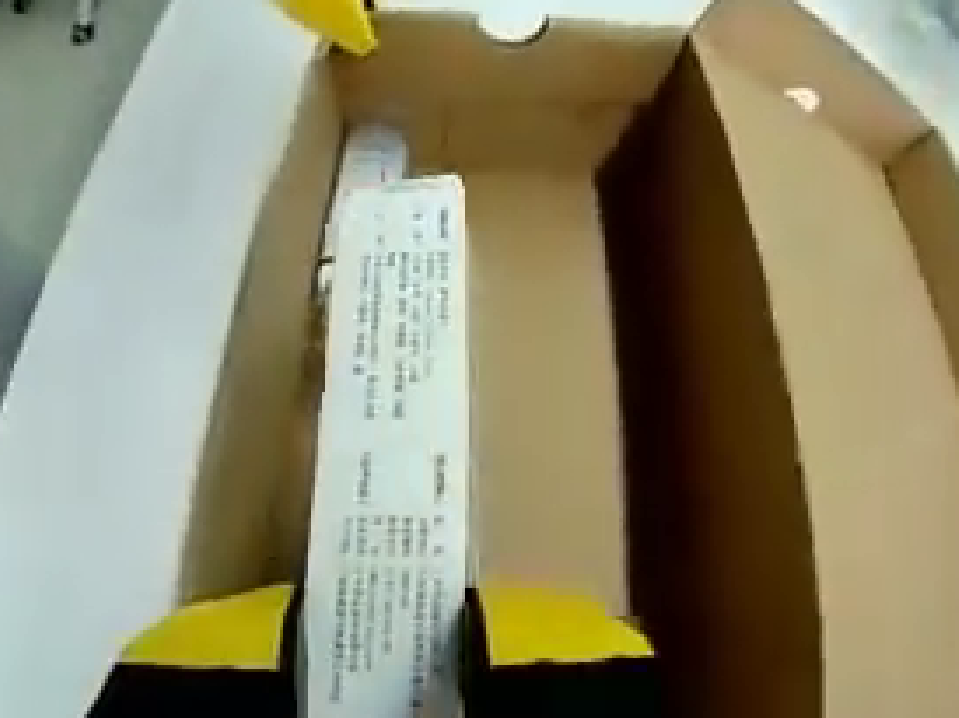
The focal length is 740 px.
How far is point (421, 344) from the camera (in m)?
0.135
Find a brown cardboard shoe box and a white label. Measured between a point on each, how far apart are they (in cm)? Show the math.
Brown cardboard shoe box: at (768, 429), depth ~ 18.7 cm
White label: at (393, 506), depth ~ 11.9 cm
Offset across the image ~ 10.8 cm
Depth offset = 18.7 - 11.9 = 6.8 cm
Total distance = sqrt(offset across the image**2 + depth offset**2) = sqrt(10.8**2 + 6.8**2) = 12.8 cm
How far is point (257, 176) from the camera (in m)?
0.356
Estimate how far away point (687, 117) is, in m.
0.269
